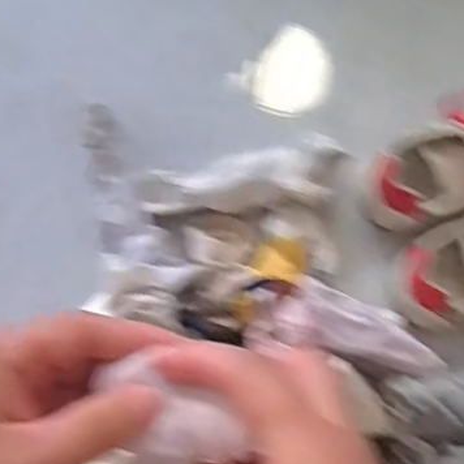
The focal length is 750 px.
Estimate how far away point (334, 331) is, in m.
0.59
